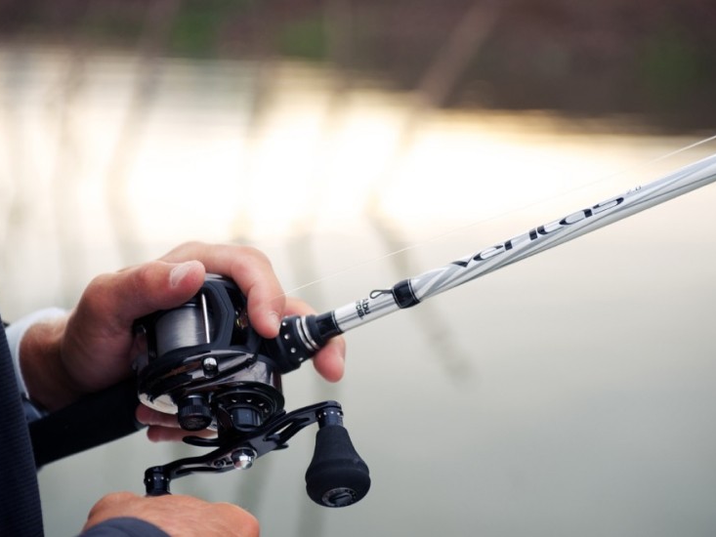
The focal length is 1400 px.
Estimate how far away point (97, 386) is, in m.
0.729
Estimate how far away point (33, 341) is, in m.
0.763
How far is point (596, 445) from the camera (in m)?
1.027
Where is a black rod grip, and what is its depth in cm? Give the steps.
Pixel: (86, 423)
Edges: (33, 449), (137, 398)
Span in the image = sqrt((137 - 33)^2 + (449 - 398)^2) = 116 px
True span: about 5.8 cm
Depth = focal length * true span / span in the image = 1400 * 5.8 / 116 = 70.0 cm
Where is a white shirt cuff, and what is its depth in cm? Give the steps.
Pixel: (18, 337)
Edges: (20, 392), (40, 309)
Span in the image = sqrt((40 - 20)^2 + (392 - 309)^2) = 85 px
True span: about 4.7 cm
Depth = focal length * true span / span in the image = 1400 * 4.7 / 85 = 77.4 cm
